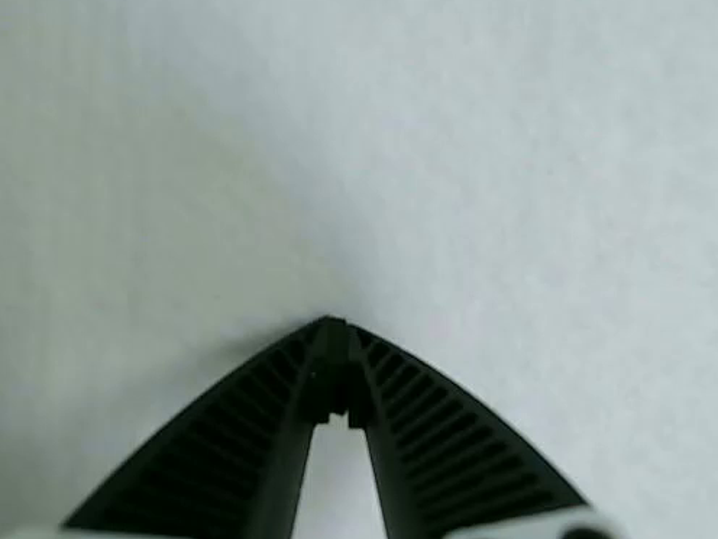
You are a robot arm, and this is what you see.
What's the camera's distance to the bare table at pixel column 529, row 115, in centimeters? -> The bare table at pixel column 529, row 115 sits about 12.0 cm away.
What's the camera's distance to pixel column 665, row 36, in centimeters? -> Pixel column 665, row 36 sits about 11.7 cm away.
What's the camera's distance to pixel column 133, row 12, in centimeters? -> Pixel column 133, row 12 sits about 11.5 cm away.
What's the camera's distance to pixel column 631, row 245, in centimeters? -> Pixel column 631, row 245 sits about 12.5 cm away.
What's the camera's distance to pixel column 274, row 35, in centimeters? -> Pixel column 274, row 35 sits about 11.6 cm away.
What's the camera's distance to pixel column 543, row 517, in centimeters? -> Pixel column 543, row 517 sits about 8.0 cm away.
